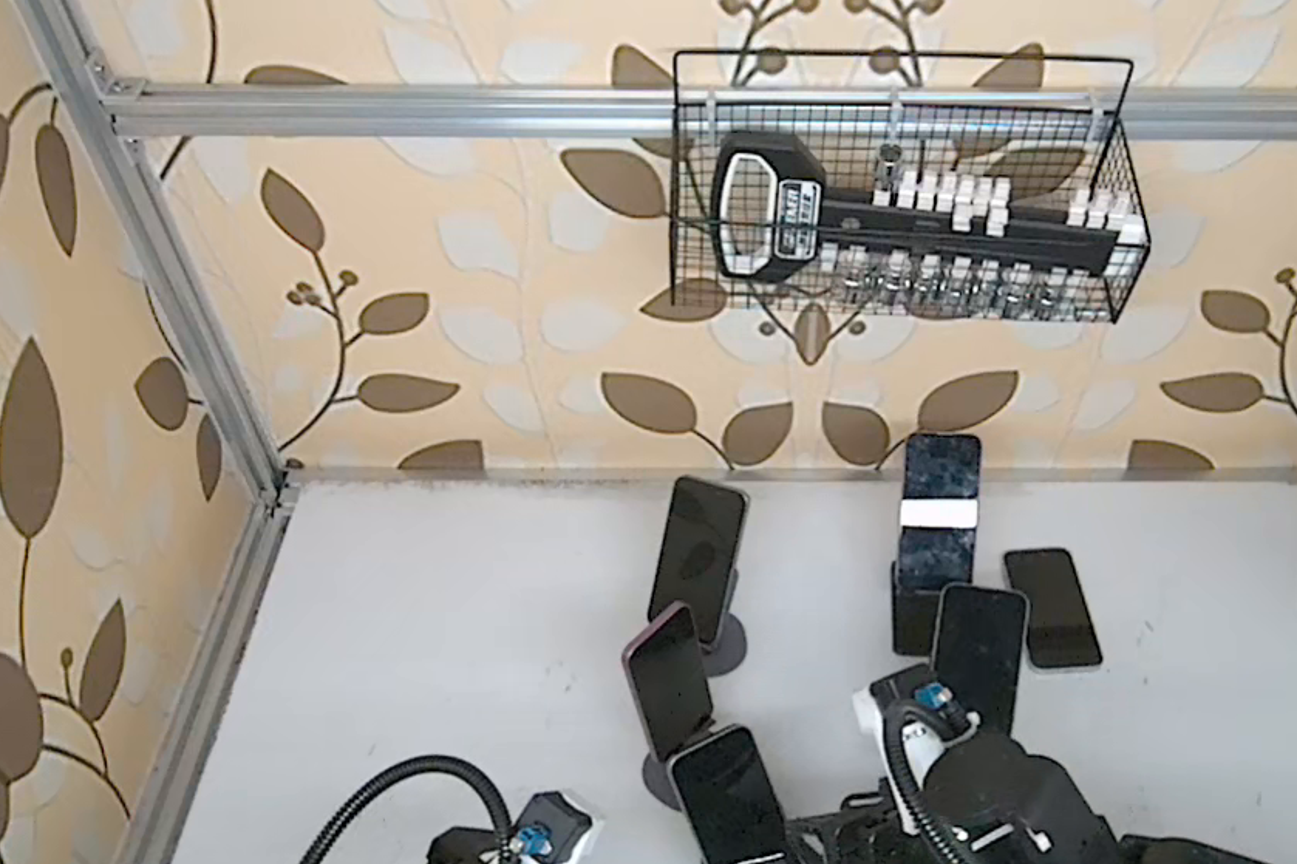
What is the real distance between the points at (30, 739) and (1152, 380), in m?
1.076
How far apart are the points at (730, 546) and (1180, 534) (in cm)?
50.6
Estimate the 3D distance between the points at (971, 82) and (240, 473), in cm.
84.6
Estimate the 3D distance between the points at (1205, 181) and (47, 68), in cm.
95.9
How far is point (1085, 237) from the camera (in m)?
0.841
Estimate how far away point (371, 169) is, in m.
0.998
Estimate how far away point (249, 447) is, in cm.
121.9
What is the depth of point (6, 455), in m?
0.845
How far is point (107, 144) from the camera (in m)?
0.948
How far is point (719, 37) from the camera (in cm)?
90.3
